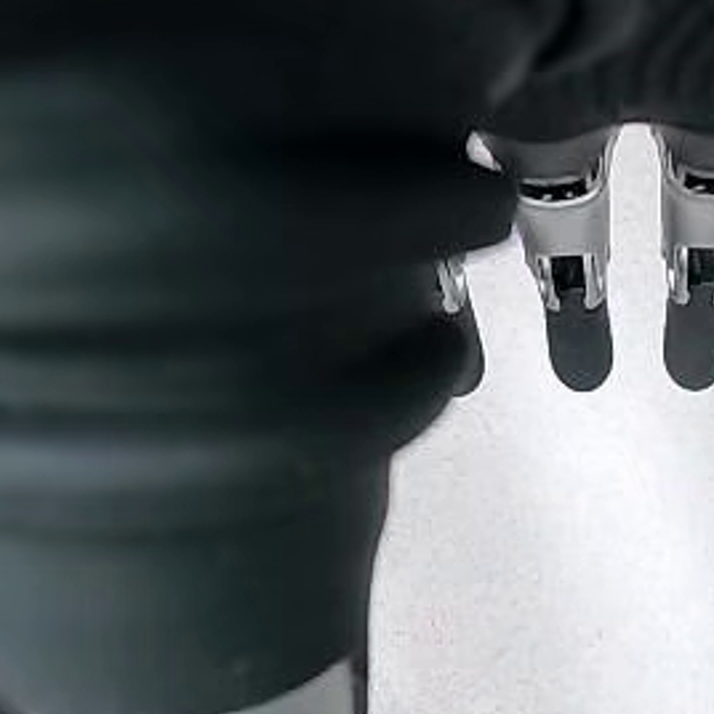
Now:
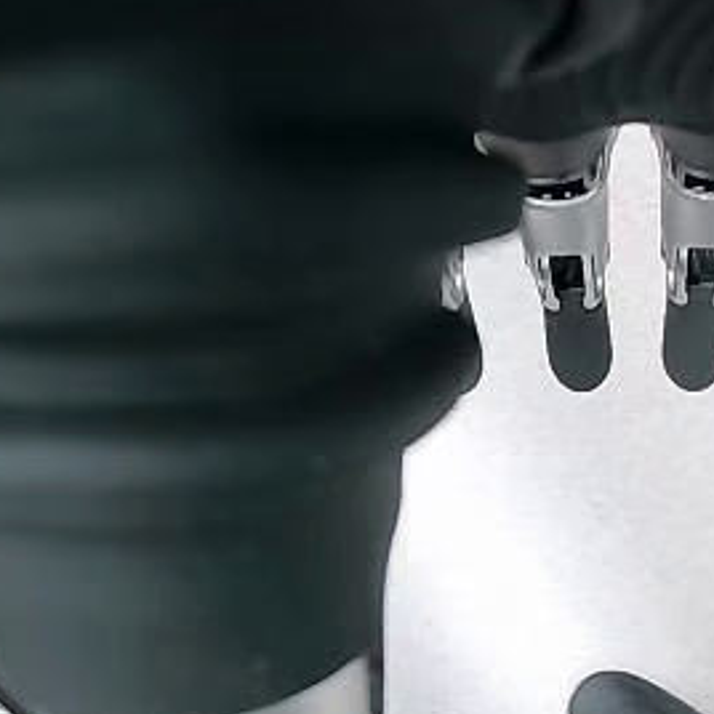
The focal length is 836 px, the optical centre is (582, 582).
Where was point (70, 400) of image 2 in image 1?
on the gripper
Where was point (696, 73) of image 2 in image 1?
on the gripper
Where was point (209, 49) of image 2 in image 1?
on the gripper
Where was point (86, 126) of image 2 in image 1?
on the gripper
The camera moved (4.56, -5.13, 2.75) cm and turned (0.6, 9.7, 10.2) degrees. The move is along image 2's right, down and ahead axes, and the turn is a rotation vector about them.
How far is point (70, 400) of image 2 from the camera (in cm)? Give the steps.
Match in image 1: it moves with the camera, so can't triangulate
Estimated depth ≈ 5.0 cm
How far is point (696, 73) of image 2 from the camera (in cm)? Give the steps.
Match in image 1: it moves with the camera, so can't triangulate
Estimated depth ≈ 7.9 cm
